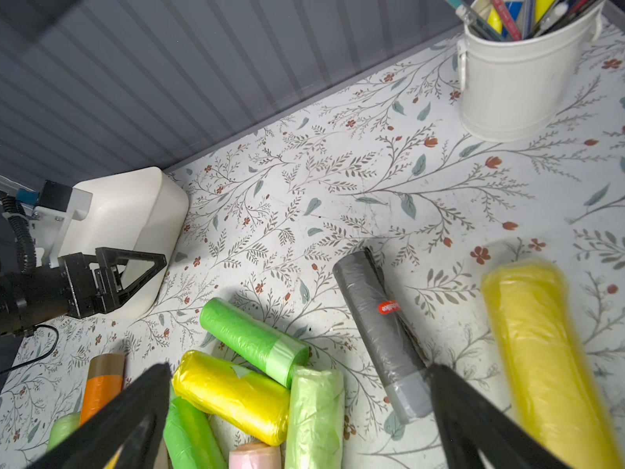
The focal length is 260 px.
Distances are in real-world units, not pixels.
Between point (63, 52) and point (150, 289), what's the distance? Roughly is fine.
15in

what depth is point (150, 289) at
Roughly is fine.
16in

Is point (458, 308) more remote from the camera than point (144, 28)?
no

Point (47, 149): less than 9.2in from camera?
no

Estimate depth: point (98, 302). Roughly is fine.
11in

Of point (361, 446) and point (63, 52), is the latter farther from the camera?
yes

